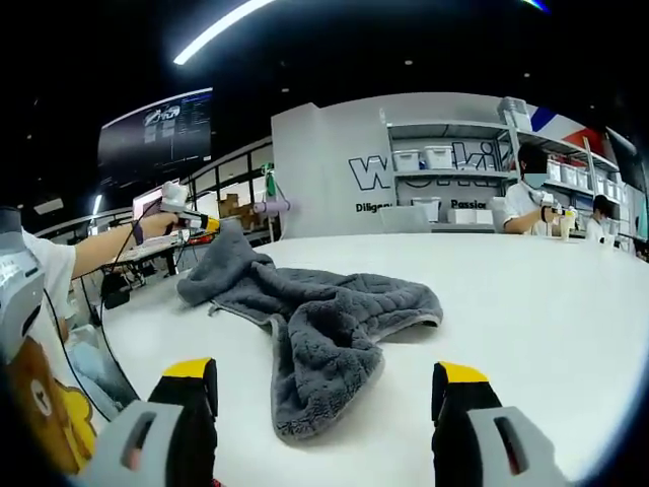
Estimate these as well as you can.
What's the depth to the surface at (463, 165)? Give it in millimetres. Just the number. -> 2130
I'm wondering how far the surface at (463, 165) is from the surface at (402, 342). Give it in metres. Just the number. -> 2.861
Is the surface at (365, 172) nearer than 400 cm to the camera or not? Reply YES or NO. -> YES.
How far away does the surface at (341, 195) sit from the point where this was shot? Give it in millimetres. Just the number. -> 2845
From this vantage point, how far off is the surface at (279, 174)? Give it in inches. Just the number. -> 113.1
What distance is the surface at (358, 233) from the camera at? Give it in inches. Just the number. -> 114.8
